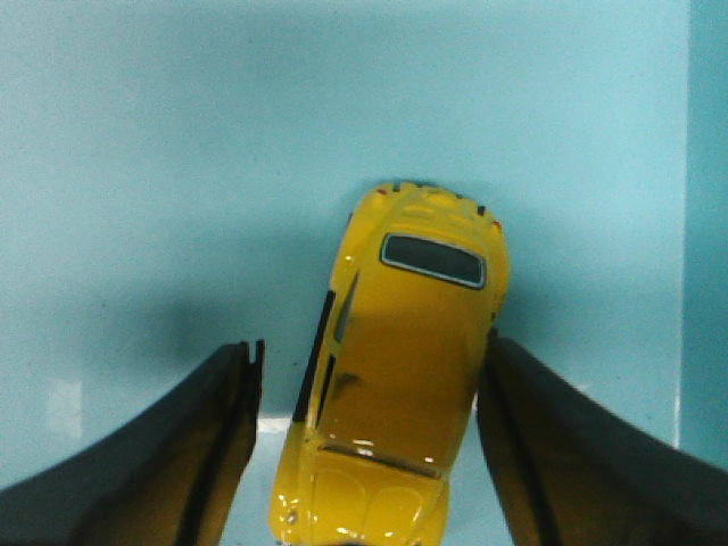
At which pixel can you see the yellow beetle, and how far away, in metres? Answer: (399,387), 0.131 meters
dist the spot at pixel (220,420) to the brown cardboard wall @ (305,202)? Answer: No brown cardboard wall in this image.
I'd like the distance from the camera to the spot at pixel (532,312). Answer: About 0.172 meters.
